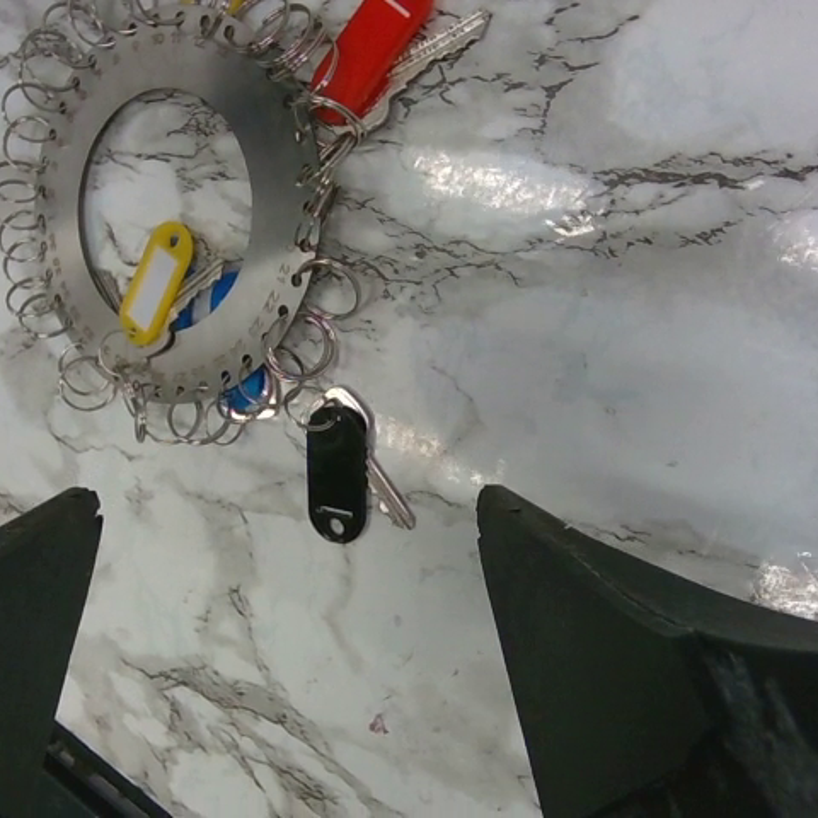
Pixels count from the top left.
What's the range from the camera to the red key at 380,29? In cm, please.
19.3 cm
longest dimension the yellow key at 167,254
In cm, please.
4.8 cm
